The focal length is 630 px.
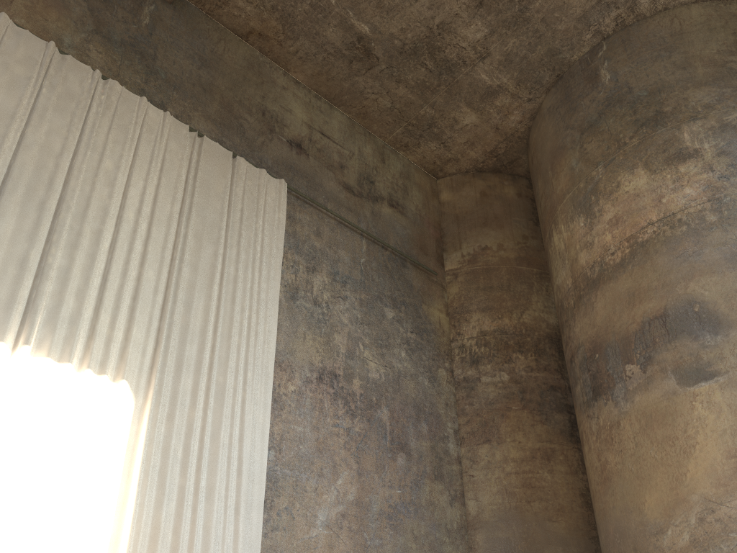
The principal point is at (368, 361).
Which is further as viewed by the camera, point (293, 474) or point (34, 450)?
point (293, 474)

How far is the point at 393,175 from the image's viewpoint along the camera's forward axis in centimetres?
1279

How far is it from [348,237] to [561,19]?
5180mm

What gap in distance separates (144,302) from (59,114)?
257 cm

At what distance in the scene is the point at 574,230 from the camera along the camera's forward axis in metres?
10.5

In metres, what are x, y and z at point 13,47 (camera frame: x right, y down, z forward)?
(-4.27, -3.77, 7.60)

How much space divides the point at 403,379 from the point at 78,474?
556 centimetres

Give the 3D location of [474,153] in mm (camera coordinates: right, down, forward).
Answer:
(2240, -4394, 13345)

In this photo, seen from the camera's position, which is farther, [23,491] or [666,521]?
[666,521]

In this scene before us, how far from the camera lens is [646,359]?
28.0ft

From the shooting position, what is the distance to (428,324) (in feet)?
38.2

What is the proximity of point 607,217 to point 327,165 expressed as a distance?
4.87m

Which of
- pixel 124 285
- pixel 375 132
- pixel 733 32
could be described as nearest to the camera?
pixel 124 285

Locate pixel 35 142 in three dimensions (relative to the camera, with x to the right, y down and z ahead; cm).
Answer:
(-384, -254, 730)

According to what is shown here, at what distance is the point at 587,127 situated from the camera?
424 inches

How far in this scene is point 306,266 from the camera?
9.95m

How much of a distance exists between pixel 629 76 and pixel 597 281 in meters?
3.64

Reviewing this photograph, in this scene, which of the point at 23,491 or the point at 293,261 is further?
the point at 293,261

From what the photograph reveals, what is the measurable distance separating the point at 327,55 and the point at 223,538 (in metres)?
8.66

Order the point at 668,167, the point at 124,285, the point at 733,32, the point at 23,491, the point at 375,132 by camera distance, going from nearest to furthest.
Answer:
the point at 23,491 → the point at 124,285 → the point at 668,167 → the point at 733,32 → the point at 375,132

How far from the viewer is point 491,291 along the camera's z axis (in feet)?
40.1

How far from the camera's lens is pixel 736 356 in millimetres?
7711

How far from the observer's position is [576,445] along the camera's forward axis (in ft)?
35.6
